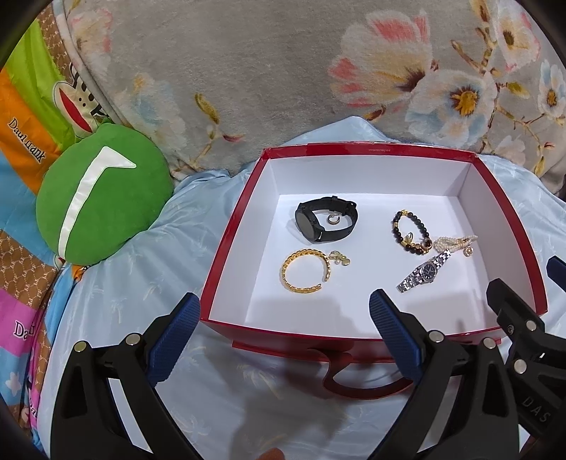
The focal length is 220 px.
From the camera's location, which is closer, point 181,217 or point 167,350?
point 167,350

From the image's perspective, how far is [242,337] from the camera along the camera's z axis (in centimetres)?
16.7

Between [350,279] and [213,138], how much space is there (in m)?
0.353

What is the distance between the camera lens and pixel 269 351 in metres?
0.196

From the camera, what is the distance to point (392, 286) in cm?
22.2

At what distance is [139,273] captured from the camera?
306 mm

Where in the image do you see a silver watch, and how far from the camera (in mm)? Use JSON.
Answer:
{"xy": [424, 271], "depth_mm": 217}

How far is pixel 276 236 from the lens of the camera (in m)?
0.303

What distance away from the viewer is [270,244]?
0.971ft

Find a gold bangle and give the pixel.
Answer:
(306,271)

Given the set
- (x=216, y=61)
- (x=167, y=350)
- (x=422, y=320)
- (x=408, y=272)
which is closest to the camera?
(x=167, y=350)

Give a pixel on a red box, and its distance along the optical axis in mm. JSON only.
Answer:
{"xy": [225, 248], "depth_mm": 199}

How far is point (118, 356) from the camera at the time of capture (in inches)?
2.02

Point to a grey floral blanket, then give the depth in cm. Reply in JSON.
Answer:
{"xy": [283, 71], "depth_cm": 27.3}

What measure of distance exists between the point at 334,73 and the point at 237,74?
151 mm

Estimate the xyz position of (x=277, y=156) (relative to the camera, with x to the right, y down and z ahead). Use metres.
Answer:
(-0.008, -0.106, 0.305)

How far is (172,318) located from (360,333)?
7.35 inches

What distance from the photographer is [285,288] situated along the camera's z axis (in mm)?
249

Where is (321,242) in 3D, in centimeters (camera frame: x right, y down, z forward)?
(5.0, 1.6, 28.2)

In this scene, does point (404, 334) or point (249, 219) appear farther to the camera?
point (249, 219)

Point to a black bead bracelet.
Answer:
[412, 232]

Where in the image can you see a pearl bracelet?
[456, 242]

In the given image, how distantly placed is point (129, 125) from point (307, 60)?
405mm
